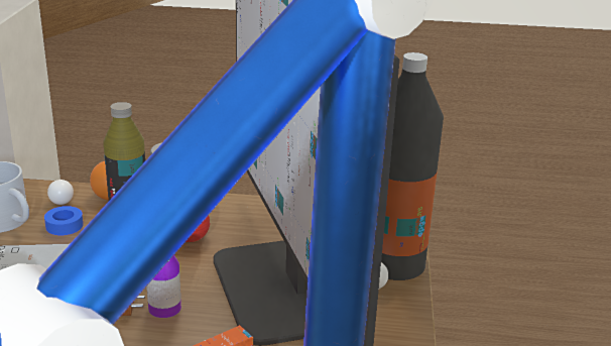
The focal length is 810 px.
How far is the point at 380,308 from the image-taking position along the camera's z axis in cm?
107.7

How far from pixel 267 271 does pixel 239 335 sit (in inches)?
9.89

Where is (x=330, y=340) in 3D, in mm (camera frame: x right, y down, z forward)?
(19, 131, 633)

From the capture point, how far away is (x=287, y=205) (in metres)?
1.040

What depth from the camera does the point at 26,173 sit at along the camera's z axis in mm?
2514

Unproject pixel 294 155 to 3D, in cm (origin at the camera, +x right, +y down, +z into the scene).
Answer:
(-1.3, -2.1, 98.3)

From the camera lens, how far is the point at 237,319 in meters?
1.029

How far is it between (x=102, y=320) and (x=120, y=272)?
0.093ft

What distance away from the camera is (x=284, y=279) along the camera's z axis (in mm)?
1110

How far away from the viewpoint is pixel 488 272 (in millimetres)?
2792

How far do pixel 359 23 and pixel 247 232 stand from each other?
2.496 ft

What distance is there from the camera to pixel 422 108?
3.391 ft

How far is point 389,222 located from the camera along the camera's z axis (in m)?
1.098
